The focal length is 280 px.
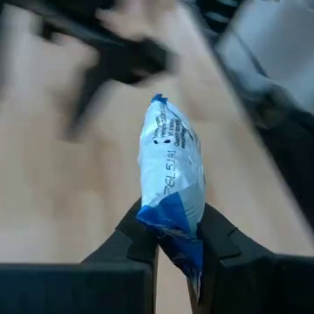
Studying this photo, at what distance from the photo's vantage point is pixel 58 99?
0.981 feet

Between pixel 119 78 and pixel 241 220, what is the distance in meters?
0.188

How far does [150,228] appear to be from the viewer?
7.1 centimetres

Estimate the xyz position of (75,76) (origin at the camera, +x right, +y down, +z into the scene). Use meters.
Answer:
(-0.096, -0.095, 0.328)

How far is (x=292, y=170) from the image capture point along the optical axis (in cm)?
35.8

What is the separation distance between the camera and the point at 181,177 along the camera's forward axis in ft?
0.242

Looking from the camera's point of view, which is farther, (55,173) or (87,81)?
(55,173)

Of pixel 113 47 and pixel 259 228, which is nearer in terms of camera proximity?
pixel 113 47

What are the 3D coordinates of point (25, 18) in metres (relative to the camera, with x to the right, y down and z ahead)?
(-0.171, -0.180, 0.358)

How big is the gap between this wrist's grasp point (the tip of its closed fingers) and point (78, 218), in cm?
14.4

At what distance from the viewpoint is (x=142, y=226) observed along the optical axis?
2.94 inches

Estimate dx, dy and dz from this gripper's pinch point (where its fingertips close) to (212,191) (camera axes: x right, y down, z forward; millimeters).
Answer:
(54, 16, 191)

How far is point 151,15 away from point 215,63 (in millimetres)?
139

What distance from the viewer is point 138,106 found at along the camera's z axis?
1.102 ft

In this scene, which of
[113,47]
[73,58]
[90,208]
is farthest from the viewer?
[73,58]

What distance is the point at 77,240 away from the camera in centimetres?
22.1

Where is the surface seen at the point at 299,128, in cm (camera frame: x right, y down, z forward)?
(17.3, -3.4, 35.1)

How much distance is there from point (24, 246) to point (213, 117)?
270mm

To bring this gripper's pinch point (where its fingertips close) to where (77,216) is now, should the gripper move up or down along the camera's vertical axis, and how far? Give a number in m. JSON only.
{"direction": "down", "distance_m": 0.030}

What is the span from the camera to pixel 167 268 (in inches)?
9.24

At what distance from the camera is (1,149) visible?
0.792ft

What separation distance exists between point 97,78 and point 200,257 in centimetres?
16.4

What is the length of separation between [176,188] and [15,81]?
284 millimetres

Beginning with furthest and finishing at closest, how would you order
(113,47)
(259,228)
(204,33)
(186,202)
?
(204,33), (259,228), (113,47), (186,202)

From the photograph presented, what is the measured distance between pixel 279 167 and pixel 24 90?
1.024 ft

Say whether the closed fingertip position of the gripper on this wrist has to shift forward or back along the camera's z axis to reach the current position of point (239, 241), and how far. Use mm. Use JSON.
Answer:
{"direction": "back", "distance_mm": 42}

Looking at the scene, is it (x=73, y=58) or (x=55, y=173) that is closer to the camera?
(x=55, y=173)
